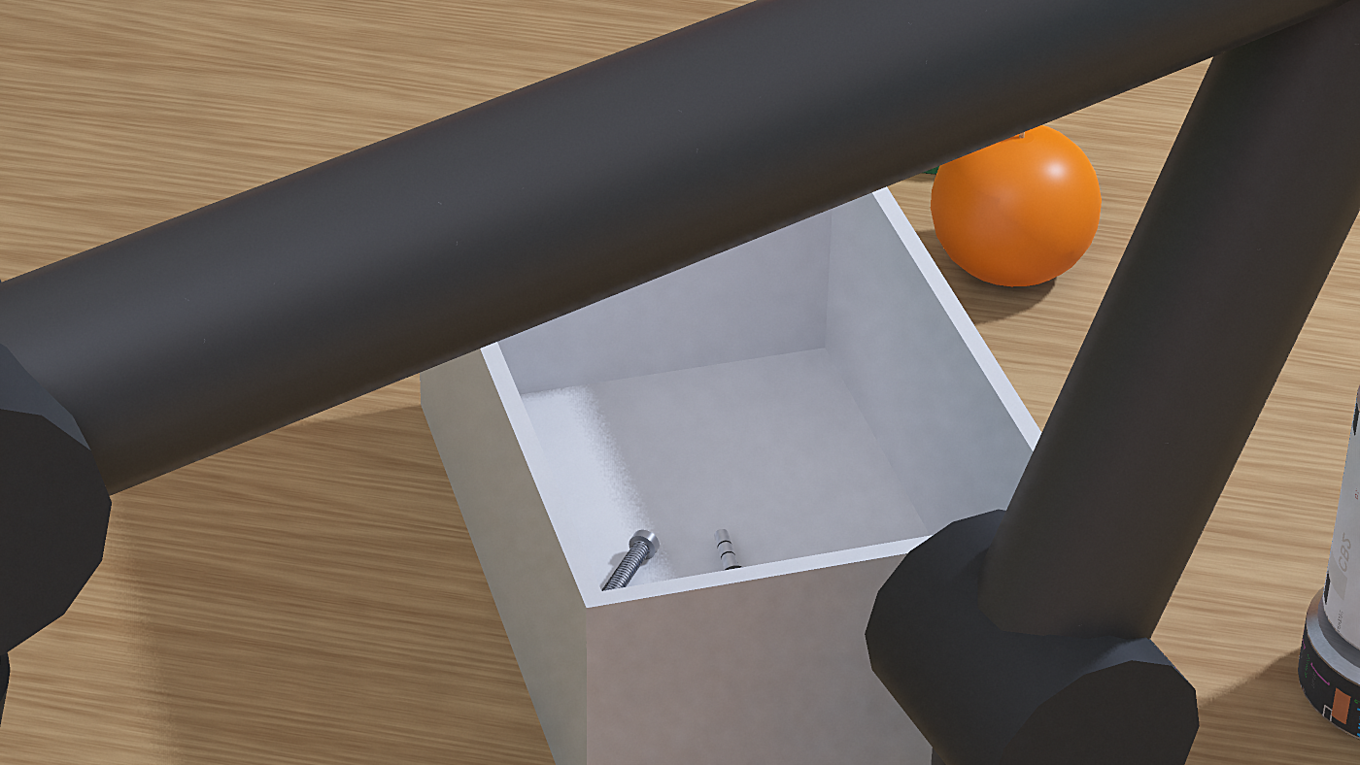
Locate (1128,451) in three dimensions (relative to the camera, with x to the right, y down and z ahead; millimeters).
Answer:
(145, 22, 1045)

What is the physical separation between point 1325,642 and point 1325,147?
360 millimetres

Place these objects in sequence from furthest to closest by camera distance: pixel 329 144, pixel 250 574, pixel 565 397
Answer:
pixel 329 144, pixel 565 397, pixel 250 574

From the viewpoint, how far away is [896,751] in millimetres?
1267

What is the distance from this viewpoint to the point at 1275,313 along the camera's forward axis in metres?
1.02

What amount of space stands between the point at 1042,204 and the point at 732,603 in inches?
15.45

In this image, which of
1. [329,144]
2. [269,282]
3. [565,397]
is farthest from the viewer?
[329,144]

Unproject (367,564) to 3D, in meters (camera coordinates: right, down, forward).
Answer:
(-0.134, 0.078, 1.388)

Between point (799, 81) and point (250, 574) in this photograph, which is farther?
point (250, 574)

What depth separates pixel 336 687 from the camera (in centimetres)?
132.2

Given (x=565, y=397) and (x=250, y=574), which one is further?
(x=565, y=397)

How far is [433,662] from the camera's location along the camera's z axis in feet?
4.38

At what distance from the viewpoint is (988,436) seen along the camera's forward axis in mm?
1310

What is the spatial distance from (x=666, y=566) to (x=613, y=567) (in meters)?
0.02

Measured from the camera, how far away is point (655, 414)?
1.47 m

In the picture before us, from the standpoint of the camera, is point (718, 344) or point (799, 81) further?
point (718, 344)

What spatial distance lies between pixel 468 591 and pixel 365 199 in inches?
20.95

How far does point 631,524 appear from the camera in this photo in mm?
1408

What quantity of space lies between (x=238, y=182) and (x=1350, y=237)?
55.8 centimetres

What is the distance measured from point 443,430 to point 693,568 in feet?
0.44

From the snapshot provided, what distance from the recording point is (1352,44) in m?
0.98

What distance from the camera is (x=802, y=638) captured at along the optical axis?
47.95 inches

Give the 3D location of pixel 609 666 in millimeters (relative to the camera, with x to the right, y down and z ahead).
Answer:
(-26, 105, 1199)
